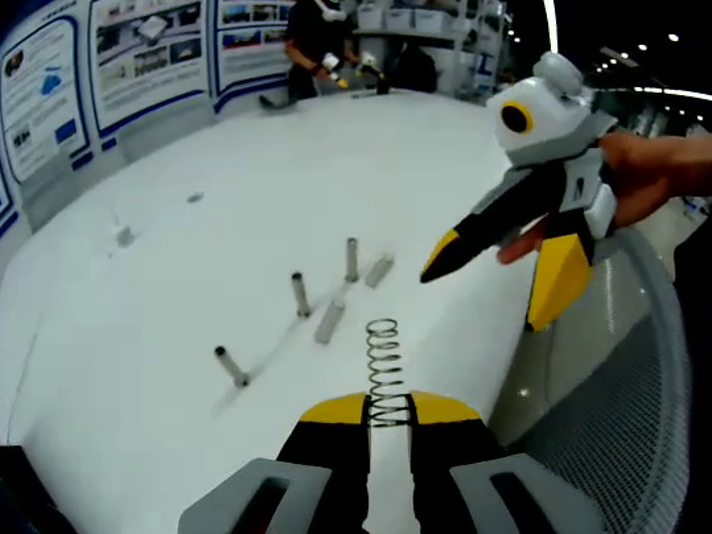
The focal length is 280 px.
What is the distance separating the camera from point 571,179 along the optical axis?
0.13 m

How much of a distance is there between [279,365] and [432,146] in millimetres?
690

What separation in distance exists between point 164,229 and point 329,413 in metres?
0.49

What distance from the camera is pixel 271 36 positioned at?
5.783ft

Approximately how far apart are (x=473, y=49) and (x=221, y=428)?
3.27m

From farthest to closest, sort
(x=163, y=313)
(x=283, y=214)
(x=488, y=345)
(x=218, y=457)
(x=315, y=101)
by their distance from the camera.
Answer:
(x=315, y=101) → (x=283, y=214) → (x=163, y=313) → (x=488, y=345) → (x=218, y=457)

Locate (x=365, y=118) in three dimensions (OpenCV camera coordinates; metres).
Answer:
(0.025, -0.544, 0.925)

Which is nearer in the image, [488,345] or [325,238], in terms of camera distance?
[488,345]

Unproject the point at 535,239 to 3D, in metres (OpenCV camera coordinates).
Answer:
(0.141, -0.021, 0.187)

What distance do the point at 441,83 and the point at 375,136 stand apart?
6.134ft

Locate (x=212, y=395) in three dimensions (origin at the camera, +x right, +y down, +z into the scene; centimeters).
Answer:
(-14.3, 12.5, 22.7)

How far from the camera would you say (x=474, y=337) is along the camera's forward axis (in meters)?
0.28

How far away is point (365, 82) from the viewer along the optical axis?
5.248 feet

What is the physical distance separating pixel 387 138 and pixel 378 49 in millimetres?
2826

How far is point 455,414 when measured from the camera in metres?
0.08

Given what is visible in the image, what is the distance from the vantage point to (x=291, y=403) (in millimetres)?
229

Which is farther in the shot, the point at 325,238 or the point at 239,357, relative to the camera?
the point at 325,238

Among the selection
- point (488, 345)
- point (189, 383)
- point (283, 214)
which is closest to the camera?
point (189, 383)

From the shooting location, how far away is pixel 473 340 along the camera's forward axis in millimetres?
275

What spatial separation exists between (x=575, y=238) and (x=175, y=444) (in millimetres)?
351

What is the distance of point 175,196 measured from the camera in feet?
1.67

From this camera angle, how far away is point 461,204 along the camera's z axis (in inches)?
18.80

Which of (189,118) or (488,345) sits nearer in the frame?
(488,345)
